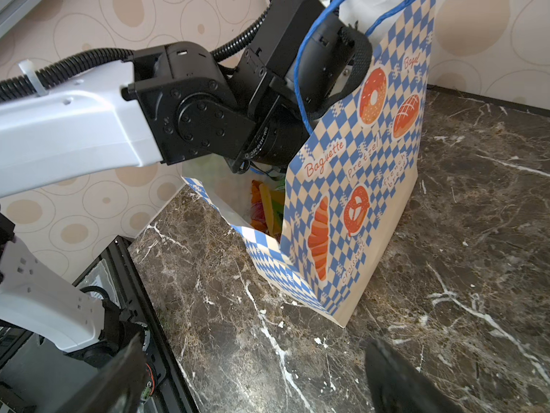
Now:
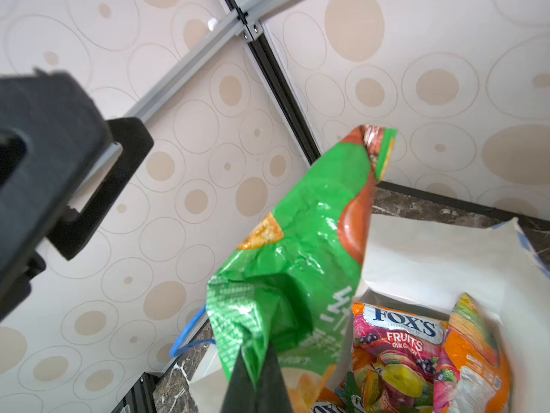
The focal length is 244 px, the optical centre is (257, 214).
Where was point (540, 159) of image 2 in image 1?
[477, 25]
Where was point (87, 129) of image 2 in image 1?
moved
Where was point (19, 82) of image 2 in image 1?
moved
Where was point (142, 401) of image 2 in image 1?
[118, 255]
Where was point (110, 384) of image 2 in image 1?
[85, 240]
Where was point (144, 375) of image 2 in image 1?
[118, 237]
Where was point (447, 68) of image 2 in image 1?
out of view
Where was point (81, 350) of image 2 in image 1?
[54, 200]
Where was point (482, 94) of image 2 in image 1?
out of view
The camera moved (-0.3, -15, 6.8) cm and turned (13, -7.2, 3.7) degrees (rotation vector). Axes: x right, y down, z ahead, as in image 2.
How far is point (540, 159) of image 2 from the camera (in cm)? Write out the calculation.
Same point in image 1: (477, 25)
Lens distortion: small, but non-square pixels can throw off triangulation
Estimated depth ~ 34.3 cm
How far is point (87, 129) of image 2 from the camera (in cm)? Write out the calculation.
Same point in image 1: it moved, so can't triangulate
Estimated depth ~ 5.7 cm
